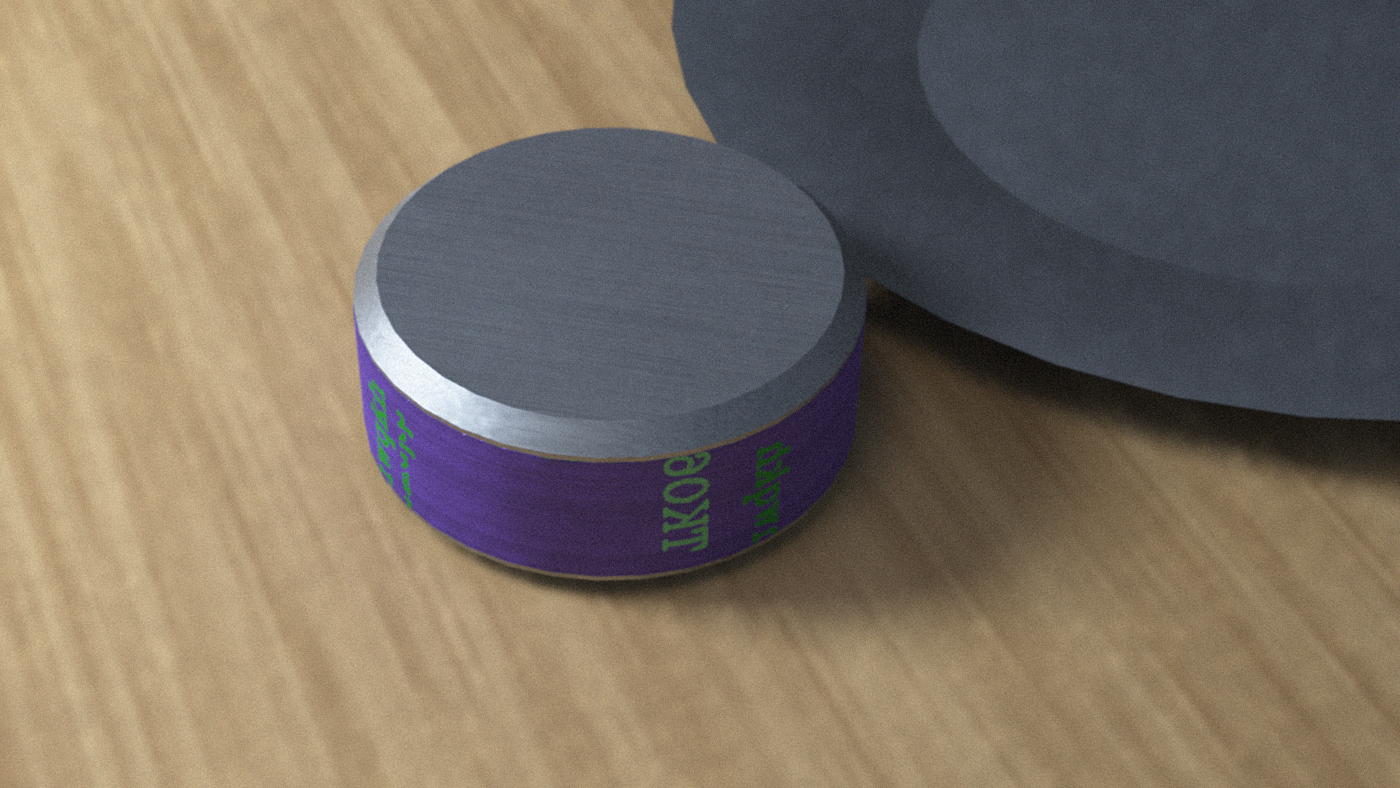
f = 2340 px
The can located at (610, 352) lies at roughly 36.9 centimetres from the camera.
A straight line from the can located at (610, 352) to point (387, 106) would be 13.1 centimetres long.
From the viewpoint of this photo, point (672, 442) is 35.8 centimetres away.
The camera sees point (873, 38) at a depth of 48.8 centimetres.
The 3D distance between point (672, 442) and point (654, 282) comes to 3.5 centimetres.
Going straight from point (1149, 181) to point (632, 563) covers 14.8 centimetres.
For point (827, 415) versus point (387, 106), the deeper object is point (387, 106).
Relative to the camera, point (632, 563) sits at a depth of 37.3 centimetres.
